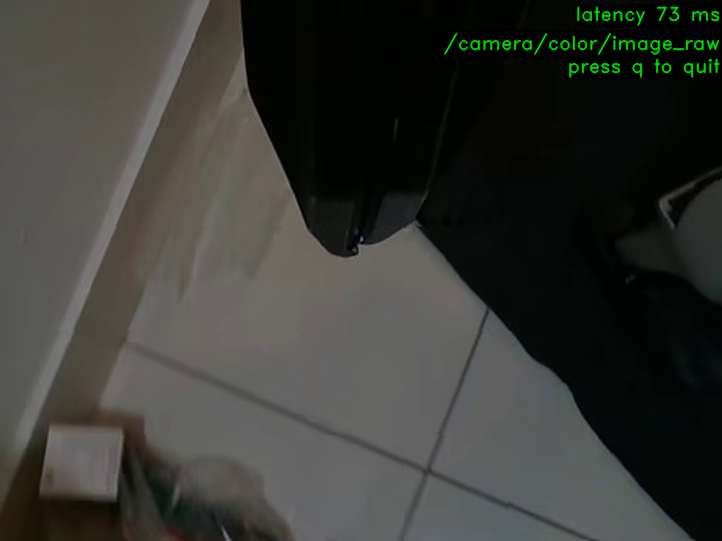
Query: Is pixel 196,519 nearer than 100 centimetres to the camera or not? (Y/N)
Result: Y
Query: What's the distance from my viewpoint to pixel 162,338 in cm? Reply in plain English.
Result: Relative to the camera, pixel 162,338 sits at a depth of 71.8 centimetres.
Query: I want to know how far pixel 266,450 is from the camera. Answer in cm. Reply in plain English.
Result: Pixel 266,450 sits 67.6 centimetres from the camera.
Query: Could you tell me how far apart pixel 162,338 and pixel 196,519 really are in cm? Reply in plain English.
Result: Pixel 162,338 and pixel 196,519 sit about 20.8 centimetres from each other.
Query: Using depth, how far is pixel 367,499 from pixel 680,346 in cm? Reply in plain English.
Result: As the crow flies, pixel 367,499 to pixel 680,346 is 33.7 centimetres.
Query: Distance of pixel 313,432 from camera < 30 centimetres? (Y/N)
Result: N
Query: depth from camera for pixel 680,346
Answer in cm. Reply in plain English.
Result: Pixel 680,346 is at a depth of 61.7 centimetres.
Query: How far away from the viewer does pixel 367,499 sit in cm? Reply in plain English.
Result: Pixel 367,499 sits 65.2 centimetres from the camera.
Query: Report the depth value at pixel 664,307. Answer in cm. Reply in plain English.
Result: The distance between the lens and pixel 664,307 is 62.7 centimetres.
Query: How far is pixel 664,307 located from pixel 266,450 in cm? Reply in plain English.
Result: Pixel 266,450 lies at a distance from pixel 664,307 of about 42.3 centimetres.
